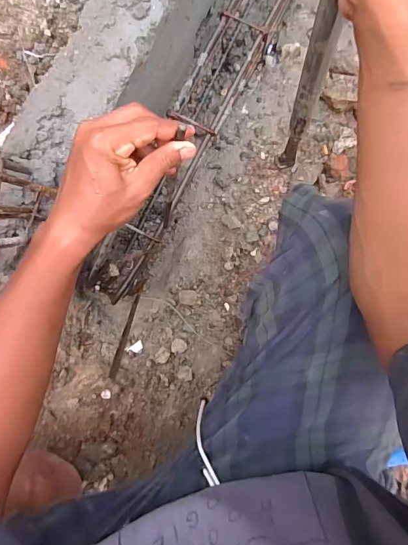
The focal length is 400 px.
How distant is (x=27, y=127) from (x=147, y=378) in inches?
18.44

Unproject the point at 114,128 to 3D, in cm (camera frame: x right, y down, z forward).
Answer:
(-7.4, -11.9, 30.7)

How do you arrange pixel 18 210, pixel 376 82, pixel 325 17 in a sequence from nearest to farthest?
pixel 376 82, pixel 325 17, pixel 18 210

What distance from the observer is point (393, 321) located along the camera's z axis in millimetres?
300

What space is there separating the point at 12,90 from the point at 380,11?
65.7 cm

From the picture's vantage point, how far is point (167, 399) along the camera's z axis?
72.6cm

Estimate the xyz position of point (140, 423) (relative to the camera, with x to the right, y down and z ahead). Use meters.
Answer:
(-0.109, 0.247, 0.707)

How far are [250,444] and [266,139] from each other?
586 millimetres

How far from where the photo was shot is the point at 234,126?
0.798 m

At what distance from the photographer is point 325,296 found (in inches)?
14.15

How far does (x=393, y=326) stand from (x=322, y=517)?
136 mm

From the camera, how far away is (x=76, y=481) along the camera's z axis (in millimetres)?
656

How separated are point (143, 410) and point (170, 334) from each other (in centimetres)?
14.0

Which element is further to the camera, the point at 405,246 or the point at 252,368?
the point at 252,368

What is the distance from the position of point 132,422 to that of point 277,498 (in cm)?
42.9

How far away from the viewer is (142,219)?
0.806 meters

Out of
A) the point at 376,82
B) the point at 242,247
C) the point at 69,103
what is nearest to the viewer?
the point at 376,82

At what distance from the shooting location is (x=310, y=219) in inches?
14.64

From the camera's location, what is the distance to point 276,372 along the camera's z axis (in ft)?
1.286

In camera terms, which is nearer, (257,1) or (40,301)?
(40,301)

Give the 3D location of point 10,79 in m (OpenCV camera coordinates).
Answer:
(-0.349, -0.350, 0.661)

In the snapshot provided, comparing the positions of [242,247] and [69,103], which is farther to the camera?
[242,247]

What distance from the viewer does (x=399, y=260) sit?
11.11 inches
